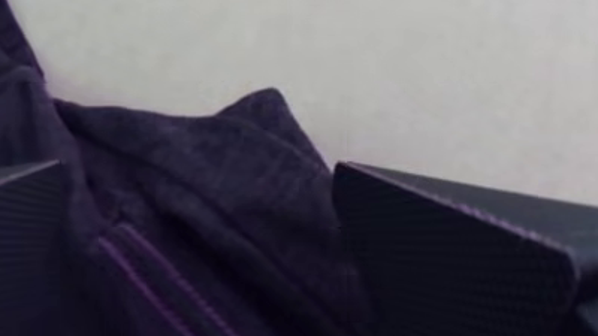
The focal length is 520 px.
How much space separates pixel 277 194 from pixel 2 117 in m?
0.125

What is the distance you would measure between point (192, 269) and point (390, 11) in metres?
0.123

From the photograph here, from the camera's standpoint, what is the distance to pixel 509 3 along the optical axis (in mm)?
188

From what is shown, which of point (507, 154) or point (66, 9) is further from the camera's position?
point (66, 9)

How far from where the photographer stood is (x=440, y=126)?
18.2 centimetres

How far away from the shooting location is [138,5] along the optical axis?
219 mm

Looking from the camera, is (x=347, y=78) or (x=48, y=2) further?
(x=48, y=2)

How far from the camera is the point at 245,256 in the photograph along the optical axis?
164 mm

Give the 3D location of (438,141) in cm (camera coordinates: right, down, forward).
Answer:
(5.0, -0.8, 18.1)

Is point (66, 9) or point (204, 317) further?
point (66, 9)

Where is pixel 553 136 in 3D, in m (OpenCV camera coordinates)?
(0.094, -0.006, 0.173)

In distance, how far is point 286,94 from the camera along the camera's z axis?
19.5cm

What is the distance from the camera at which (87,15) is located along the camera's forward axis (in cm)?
22.3

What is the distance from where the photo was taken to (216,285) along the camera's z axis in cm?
16.6

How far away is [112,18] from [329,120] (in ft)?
0.372

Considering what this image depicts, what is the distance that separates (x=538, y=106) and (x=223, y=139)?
0.117 metres

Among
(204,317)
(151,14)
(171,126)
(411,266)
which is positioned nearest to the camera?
(411,266)

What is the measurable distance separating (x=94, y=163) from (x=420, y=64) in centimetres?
12.9

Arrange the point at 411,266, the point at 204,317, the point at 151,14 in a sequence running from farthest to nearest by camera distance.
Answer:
the point at 151,14, the point at 204,317, the point at 411,266

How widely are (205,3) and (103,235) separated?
10.9 centimetres

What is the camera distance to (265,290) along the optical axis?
0.162 metres

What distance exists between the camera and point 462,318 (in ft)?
0.244

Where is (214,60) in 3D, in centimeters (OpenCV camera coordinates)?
(-3.4, -4.4, 20.5)
